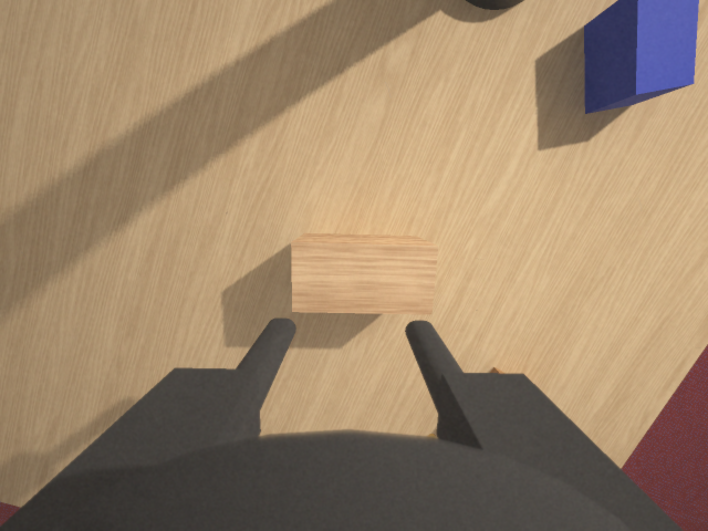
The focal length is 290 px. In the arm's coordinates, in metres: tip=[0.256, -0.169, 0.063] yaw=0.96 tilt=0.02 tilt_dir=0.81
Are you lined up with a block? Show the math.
Block: pixel (363, 273)
Going straight down, the gripper lands at: (349, 285)
Offset right in the image ≈ 0.010 m
Offset up in the image ≈ 0.008 m
Image right, in the arm's axes = (cos(yaw), sin(yaw)) = (cos(0.96), sin(0.96)) = (0.574, 0.819)
Image up, in the arm's axes = (-sin(yaw), cos(yaw)) = (-0.819, 0.574)
Move = offset right × image right + offset up × image up = 0.010 × (0.574, 0.819) + 0.008 × (-0.819, 0.574) = (-0.001, 0.013) m
Goal = tip + move = (0.256, -0.169) + (-0.001, 0.013) = (0.255, -0.156) m
Distance to move = √((-0.001)² + 0.013²) = 0.013 m
Lined up (within 0.02 m)? 0.013 < 0.02, so yes
